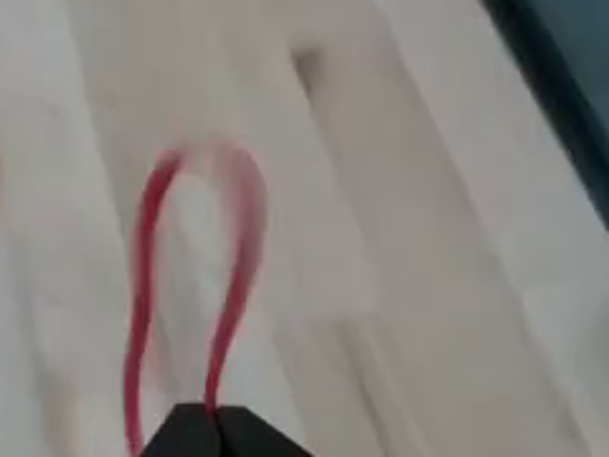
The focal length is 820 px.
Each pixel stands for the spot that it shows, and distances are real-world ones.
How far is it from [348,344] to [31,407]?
0.130 metres

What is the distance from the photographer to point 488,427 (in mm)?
327

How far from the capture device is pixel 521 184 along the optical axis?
383 millimetres

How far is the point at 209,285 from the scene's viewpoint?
346 mm

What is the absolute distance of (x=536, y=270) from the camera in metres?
0.362

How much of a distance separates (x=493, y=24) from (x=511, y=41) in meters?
0.013

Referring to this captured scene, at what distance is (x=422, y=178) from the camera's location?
38.0cm

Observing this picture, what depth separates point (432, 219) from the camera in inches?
14.58

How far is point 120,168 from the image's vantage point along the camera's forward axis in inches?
14.63

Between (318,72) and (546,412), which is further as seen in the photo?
(318,72)

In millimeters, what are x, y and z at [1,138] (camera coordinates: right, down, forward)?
(-144, -44, 375)

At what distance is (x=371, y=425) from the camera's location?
0.323 m

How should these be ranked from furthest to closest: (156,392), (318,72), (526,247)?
(318,72) > (526,247) > (156,392)

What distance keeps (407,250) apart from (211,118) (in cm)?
10.9

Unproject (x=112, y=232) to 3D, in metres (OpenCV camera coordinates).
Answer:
(-0.085, 0.002, 0.355)

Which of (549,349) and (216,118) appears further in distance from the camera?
(216,118)

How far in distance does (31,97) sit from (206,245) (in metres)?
0.119
